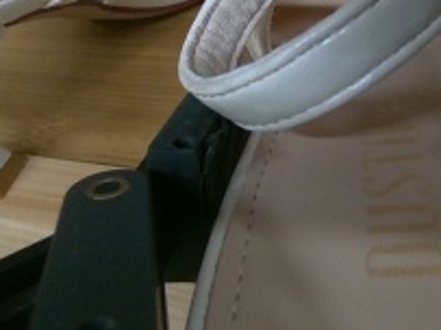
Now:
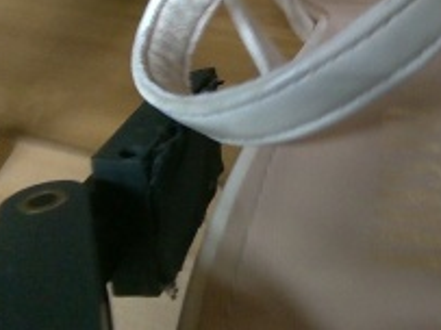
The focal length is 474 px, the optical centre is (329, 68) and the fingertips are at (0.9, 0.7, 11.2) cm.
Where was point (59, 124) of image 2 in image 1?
[64, 143]
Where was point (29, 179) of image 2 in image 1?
[47, 184]
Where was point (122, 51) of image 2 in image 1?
[114, 81]
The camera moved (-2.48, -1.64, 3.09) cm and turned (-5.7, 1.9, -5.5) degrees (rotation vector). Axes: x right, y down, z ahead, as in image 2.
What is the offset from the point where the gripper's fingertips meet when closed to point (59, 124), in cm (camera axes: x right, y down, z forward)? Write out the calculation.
Match in image 1: (64, 143)
Lens distortion: small
Corrected for the turn = (64, 143) rotated by (5.7, -1.9, 5.5) degrees = (41, 70)
Parallax in y = 70 − 124 = -54 px
Pixels from centre = 70 − 68 = 2 px
Depth = (focal length × move down − pixels from centre × move ahead) / parallax = (474 × (-1.64) − 2 × 3.09) / (-54) = (-777.36 − 6.18) / (-54) = -783.54 / (-54) = 14.5 cm
Right of the camera = (x − centre x) × depth / focal length = (59 − 329) × 14.5 / 474 = -8.3 cm
Down from the camera = (y − centre y) × depth / focal length = (124 − 68) × 14.5 / 474 = 1.7 cm
Offset = (right, down, depth) − fingertips = (-8.3, 1.7, 14.5) − (0.9, 0.7, 11.2) = (-9.2, 1.0, 3.3) cm
Would closing now pinch that exact spot? no
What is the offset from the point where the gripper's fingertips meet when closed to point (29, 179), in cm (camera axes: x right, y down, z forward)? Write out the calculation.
Match in image 1: (47, 184)
Lens distortion: small
Corrected for the turn = (47, 184) rotated by (5.7, -1.9, 5.5) degrees = (22, 109)
Parallax in y = 109 − 179 = -70 px
Pixels from centre = 109 − 68 = 41 px
Depth = (focal length × move down − pixels from centre × move ahead) / parallax = (474 × (-1.64) − 41 × 3.09) / (-70) = (-777.36 − 126.69) / (-70) = -904.05 / (-70) = 12.9 cm
Right of the camera = (x − centre x) × depth / focal length = (29 − 329) × 12.9 / 474 = -8.2 cm
Down from the camera = (y − centre y) × depth / focal length = (179 − 68) × 12.9 / 474 = 3.0 cm
Offset = (right, down, depth) − fingertips = (-8.2, 3.0, 12.9) − (0.9, 0.7, 11.2) = (-9.1, 2.3, 1.7) cm
Would closing now pinch that exact spot? no
